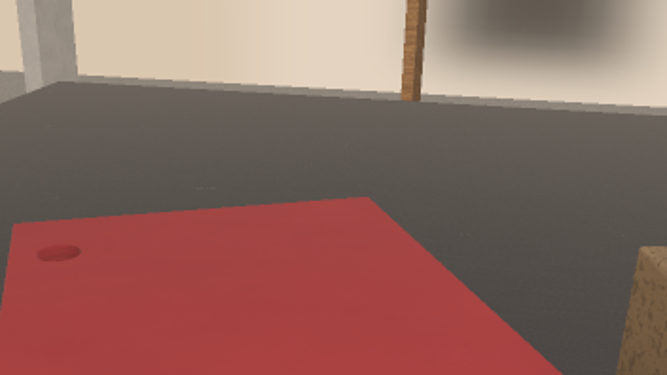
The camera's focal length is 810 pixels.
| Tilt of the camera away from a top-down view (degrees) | 72° |
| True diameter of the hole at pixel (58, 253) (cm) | 1.6 cm |
